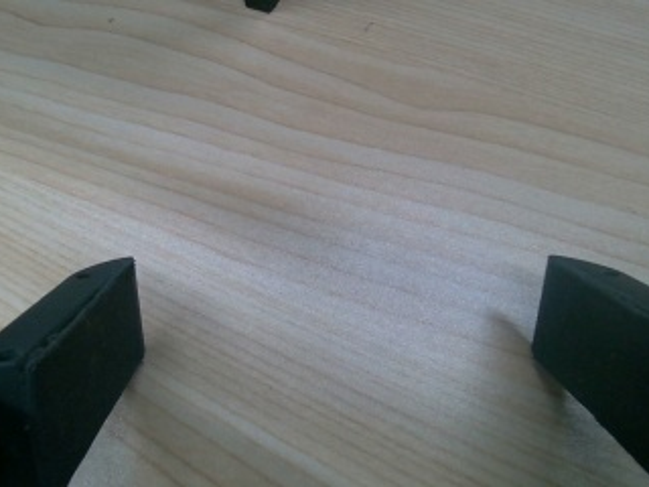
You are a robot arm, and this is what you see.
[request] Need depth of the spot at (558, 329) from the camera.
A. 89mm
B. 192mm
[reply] A. 89mm
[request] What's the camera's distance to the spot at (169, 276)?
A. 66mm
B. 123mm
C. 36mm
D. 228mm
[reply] B. 123mm
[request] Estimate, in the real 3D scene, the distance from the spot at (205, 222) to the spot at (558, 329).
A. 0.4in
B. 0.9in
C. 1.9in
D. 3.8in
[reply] D. 3.8in
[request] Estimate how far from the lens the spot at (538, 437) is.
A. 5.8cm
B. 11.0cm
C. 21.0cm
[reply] B. 11.0cm
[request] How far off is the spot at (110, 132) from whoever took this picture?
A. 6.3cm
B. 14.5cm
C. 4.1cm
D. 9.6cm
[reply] B. 14.5cm
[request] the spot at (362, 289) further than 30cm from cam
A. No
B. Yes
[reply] A. No
